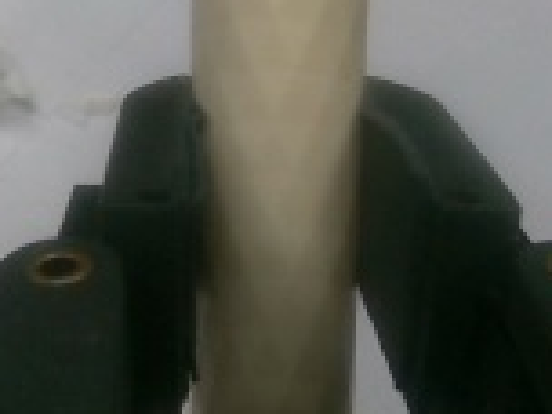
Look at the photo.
Prompt: I'm wondering how far point [103, 281] is from point [542, 38]. Report lengths in meters. Roughly is fine.
Response: approx. 0.29 metres

Prompt: I'm wondering how far point [412, 201] is from point [459, 394]. Report lengths in meters. Roughly is fine.
Response: approx. 0.02 metres

Prompt: I'm wondering how far point [259, 74] is from point [281, 157]. Report lengths in meters. Roughly is fine.
Response: approx. 0.01 metres

Prompt: What's the range from the camera to point [542, 38], in meters? Roughly is fine.
Response: approx. 0.32 metres

Prompt: Is point [521, 96] farther from the camera than point [103, 281]?
Response: yes

Prompt: Less than 0.04 metres from the camera: is that where point [259, 74] is?
Response: no

Prompt: What's the distance from my viewpoint to point [281, 157], in meters? Roughly is fine.
Response: approx. 0.09 metres

